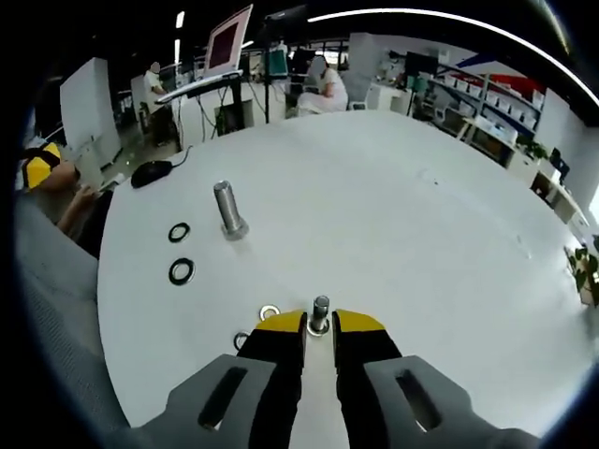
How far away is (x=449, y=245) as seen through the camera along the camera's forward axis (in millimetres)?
219

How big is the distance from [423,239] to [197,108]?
2.016m

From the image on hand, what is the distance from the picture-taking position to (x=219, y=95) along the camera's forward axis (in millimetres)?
1472

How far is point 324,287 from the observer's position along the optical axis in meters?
0.180

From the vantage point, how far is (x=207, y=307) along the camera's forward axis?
0.511 feet

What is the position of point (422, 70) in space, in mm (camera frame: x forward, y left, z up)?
(2357, -2000, 2766)

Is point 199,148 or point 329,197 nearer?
point 329,197

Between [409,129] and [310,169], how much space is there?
0.522m

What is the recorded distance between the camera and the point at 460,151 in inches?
20.69

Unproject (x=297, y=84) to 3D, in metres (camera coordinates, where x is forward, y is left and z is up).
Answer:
(2.484, 0.230, 2.115)

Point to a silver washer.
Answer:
(270,311)

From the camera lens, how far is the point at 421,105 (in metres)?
3.495

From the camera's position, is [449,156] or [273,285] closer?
[273,285]

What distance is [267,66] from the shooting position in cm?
128.3

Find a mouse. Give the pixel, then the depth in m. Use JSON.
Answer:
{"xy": [150, 171], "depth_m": 0.306}

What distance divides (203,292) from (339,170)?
11.08 inches

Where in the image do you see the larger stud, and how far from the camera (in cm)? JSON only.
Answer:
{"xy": [227, 209], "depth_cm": 19.2}

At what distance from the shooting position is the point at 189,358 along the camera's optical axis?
4.58 inches

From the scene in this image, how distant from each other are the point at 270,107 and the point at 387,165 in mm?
1833
